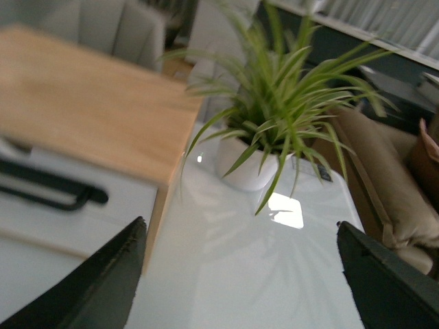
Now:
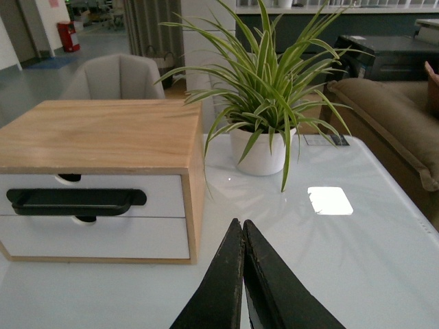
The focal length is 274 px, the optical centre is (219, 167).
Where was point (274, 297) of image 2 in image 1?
on the gripper
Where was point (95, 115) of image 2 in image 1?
[75, 70]
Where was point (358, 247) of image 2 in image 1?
[314, 299]
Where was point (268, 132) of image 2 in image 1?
[263, 150]
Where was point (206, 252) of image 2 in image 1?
[157, 265]
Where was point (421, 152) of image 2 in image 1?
[391, 206]
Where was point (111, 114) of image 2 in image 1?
[96, 75]
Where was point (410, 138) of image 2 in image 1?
[385, 189]
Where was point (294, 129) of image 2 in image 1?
[290, 155]
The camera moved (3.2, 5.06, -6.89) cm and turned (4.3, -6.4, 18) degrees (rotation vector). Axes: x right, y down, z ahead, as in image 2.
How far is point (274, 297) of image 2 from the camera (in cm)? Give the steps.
In image 1: it moves with the camera, so can't triangulate
Estimated depth ≈ 6.4 cm
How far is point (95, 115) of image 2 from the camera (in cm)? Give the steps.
In image 1: (75, 70)
Lens distortion: small
Without the rotation = (75, 70) rotated by (-4.3, 6.4, -18) degrees = (96, 138)
Disparity in y = 138 − 115 = 23 px
Pixels from centre = 138 − 167 = -29 px
Depth = (focal length × move down − pixels from centre × move ahead) / disparity = (274 × 5.06 − (-29) × (-6.89)) / 23 = (1386.44 − 199.81) / 23 = 1186.63 / 23 = 51.6 cm
